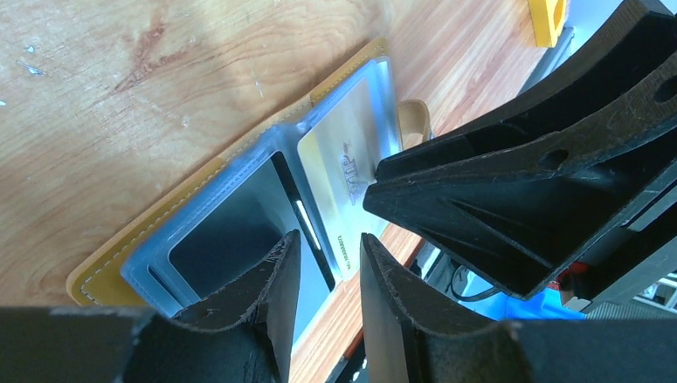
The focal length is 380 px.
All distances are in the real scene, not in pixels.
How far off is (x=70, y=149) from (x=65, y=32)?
1.10 inches

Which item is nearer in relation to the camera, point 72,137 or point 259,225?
point 72,137

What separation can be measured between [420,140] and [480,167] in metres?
0.092

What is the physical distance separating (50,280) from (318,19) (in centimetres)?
12.6

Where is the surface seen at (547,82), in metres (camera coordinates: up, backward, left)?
(0.043, -0.150, -0.083)

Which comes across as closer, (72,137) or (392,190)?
(72,137)

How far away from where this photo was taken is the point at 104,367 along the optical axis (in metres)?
0.030

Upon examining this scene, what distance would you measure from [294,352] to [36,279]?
131 mm

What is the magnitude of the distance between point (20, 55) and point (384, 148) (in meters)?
0.144

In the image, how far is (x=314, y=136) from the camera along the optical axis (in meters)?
0.148

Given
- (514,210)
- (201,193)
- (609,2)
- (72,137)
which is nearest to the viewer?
(72,137)

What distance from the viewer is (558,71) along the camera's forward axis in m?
0.149

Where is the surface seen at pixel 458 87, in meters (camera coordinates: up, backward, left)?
(0.075, -0.272, -0.086)

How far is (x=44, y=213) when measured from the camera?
0.093 meters

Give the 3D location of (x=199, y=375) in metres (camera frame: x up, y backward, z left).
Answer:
(-0.021, -0.042, 0.016)

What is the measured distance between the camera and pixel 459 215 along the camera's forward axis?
0.154 m

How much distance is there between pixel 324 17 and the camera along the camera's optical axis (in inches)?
5.99

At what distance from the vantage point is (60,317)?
0.108 ft

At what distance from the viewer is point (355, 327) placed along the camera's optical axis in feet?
0.797

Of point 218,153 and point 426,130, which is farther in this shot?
point 426,130

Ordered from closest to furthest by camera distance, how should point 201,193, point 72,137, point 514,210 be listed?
1. point 72,137
2. point 201,193
3. point 514,210

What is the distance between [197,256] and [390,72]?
0.124 meters

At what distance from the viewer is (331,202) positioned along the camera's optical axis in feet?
0.544
